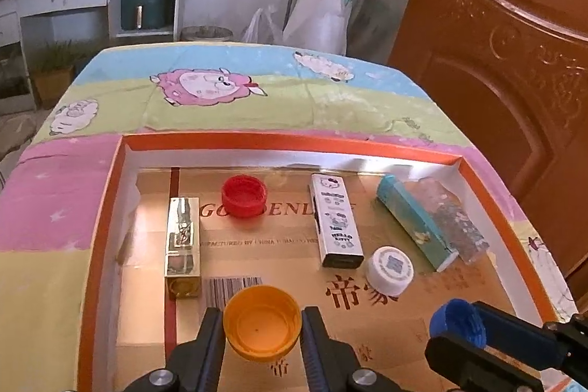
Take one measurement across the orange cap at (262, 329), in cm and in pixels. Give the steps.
Actual span ≈ 3.1 cm
Edges: (262, 284), (262, 363)
Span in pixels = 363 − 284 = 79 px
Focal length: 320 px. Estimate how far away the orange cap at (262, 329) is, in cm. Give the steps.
Depth = focal length × actual span ÷ span in pixels = 320 × 3.1 ÷ 79 = 12.6 cm
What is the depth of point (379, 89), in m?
0.414
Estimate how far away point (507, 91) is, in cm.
48.3
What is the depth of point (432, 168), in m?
0.266
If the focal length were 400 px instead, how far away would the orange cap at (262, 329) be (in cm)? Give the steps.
Depth = focal length × actual span ÷ span in pixels = 400 × 3.1 ÷ 79 = 15.7 cm
